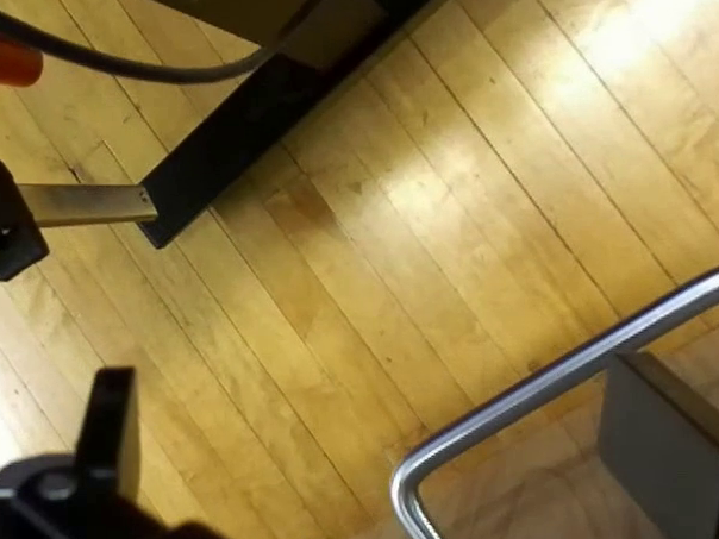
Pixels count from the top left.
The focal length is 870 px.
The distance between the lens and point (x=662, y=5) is 34.6 inches.
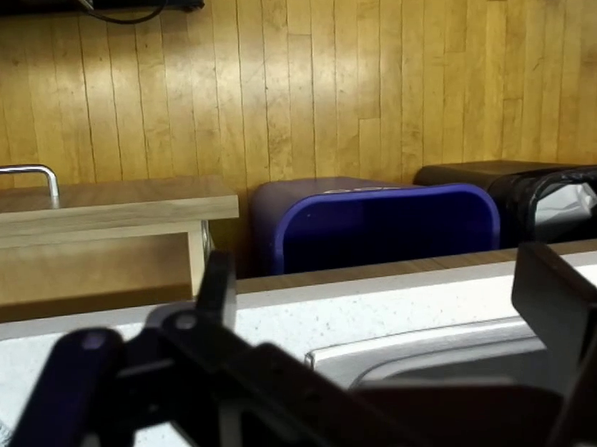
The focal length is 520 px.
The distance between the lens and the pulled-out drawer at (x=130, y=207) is 19.3 inches.
